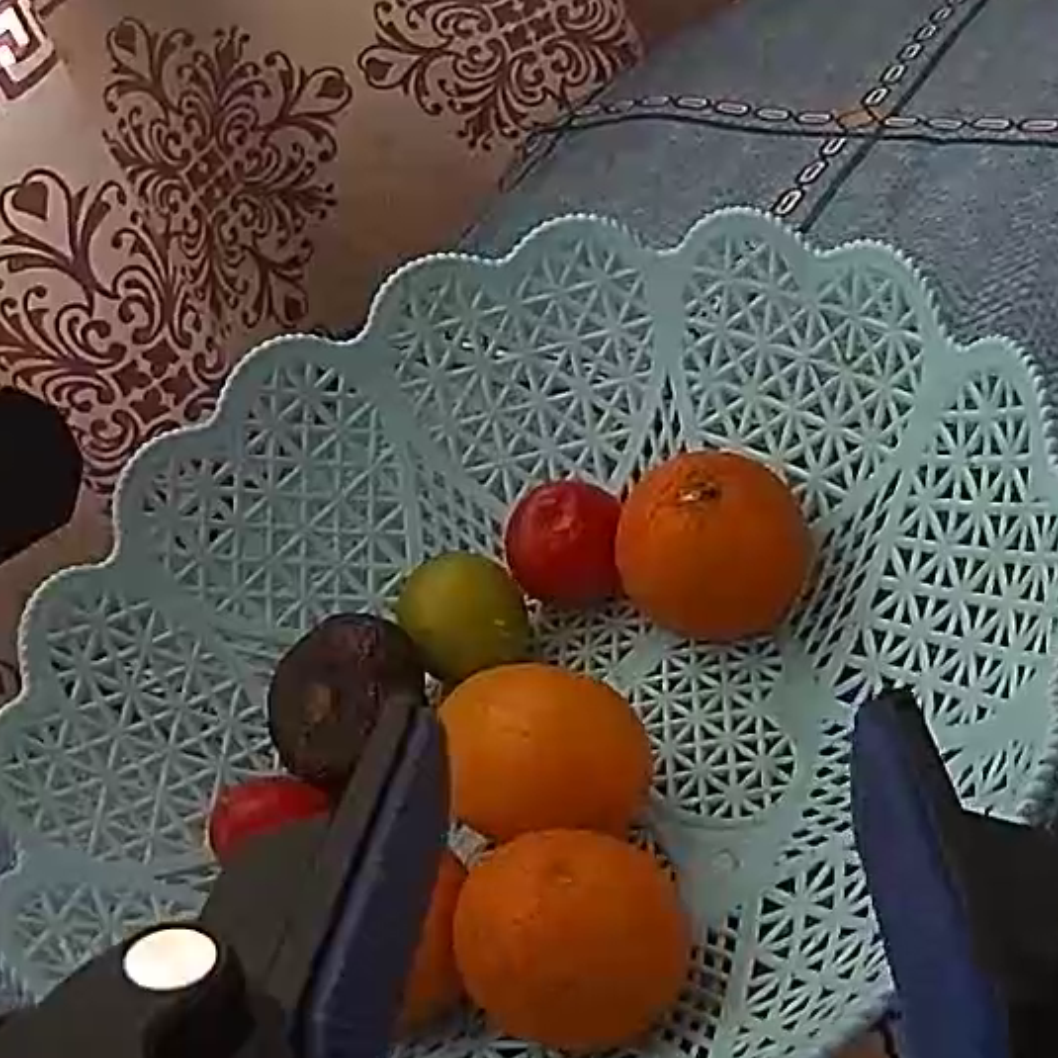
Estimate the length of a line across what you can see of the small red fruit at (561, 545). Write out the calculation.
True span ≈ 2.7 cm
Opposite edges: (560, 603), (563, 479)
Apparent span = √((563 - 560)² + (603 - 479)²) = 124 px
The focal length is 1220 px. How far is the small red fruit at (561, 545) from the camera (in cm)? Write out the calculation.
Depth = focal length × true span / apparent span = 1220 × 2.7 / 124 = 26.6 cm
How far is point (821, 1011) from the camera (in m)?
0.144
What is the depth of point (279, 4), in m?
0.466
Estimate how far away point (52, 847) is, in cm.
21.3
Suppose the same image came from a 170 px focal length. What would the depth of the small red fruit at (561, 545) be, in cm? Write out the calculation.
Depth = focal length × true span / apparent span = 170 × 2.7 / 124 = 3.7 cm
